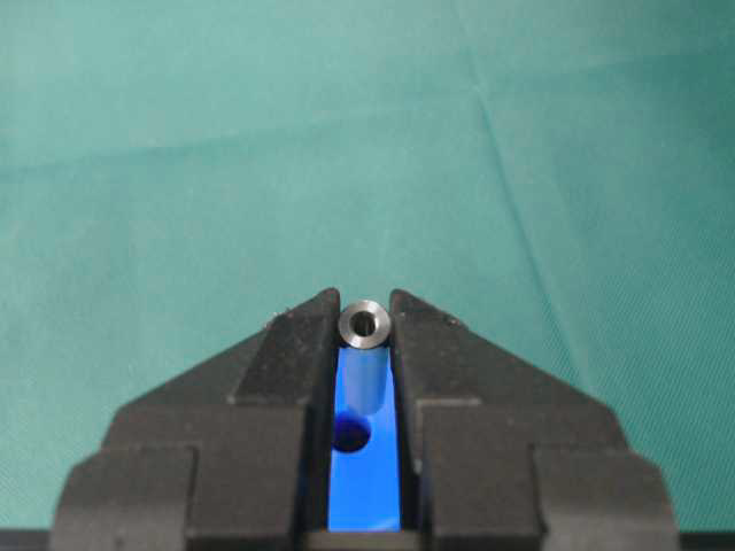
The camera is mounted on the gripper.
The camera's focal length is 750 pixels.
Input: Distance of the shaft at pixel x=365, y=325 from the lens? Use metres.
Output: Approximately 0.147 m.
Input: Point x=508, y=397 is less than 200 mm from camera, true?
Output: Yep.
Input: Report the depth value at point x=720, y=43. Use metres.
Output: Approximately 0.349 m.
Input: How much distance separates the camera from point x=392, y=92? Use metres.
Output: Approximately 0.345 m.
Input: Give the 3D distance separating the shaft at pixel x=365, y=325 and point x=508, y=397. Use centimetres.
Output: Approximately 5.3 cm.
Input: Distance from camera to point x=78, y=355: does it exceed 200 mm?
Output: Yep.
